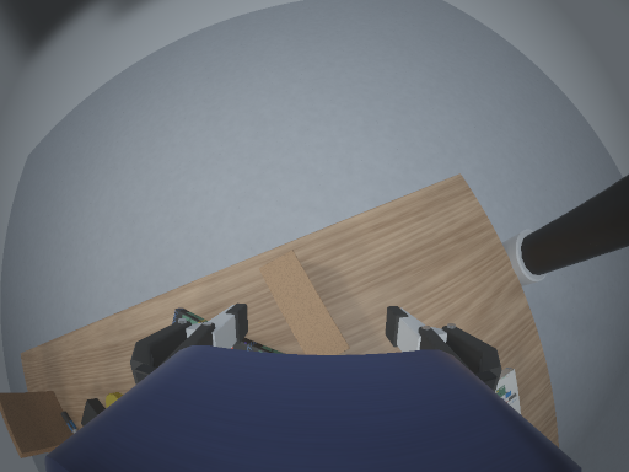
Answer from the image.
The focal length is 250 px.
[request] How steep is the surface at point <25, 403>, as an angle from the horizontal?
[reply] 90 degrees
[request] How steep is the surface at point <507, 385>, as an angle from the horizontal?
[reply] 0 degrees
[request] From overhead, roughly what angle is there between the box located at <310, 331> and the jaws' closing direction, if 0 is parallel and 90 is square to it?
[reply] 59 degrees
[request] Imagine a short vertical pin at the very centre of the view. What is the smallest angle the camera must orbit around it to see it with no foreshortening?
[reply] 70 degrees
